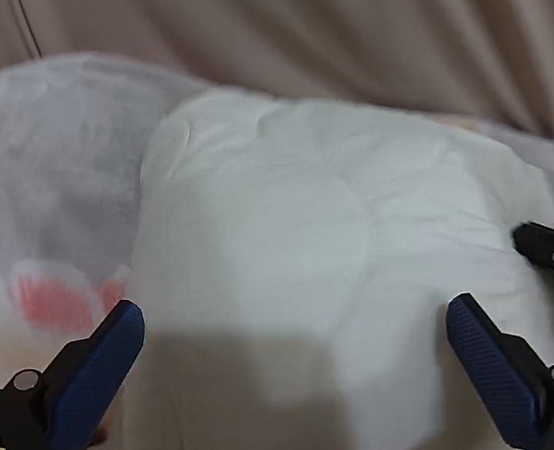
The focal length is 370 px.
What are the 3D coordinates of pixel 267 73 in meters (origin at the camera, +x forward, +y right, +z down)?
(0.349, -0.011, -0.149)

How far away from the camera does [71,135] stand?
0.908ft

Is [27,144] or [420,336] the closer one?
[420,336]

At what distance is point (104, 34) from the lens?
12.31 inches

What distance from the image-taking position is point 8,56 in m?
0.311

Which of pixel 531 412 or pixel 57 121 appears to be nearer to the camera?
pixel 531 412

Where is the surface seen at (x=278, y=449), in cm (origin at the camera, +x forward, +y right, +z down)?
(10.6, 0.0, 7.3)

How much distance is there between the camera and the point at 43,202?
25.1 centimetres

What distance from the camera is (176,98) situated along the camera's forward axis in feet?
1.066

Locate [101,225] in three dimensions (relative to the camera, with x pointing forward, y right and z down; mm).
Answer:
(255, -129, 2)

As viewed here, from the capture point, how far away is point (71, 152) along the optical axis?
0.273 m

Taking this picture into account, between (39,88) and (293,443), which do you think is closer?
(293,443)

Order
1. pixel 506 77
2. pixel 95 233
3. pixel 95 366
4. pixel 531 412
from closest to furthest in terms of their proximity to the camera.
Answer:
pixel 531 412, pixel 95 366, pixel 95 233, pixel 506 77

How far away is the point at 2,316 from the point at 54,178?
0.386 ft

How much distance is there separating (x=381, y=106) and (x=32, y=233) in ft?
1.158

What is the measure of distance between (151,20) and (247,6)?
95 millimetres

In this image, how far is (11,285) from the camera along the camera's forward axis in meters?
0.215

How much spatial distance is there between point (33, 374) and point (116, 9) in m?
0.342

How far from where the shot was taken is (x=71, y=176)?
0.870ft

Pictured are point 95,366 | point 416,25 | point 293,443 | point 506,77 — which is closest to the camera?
point 95,366

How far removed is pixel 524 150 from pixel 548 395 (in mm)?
391

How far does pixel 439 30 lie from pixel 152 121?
0.279 meters

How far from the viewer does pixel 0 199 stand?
24.5 cm
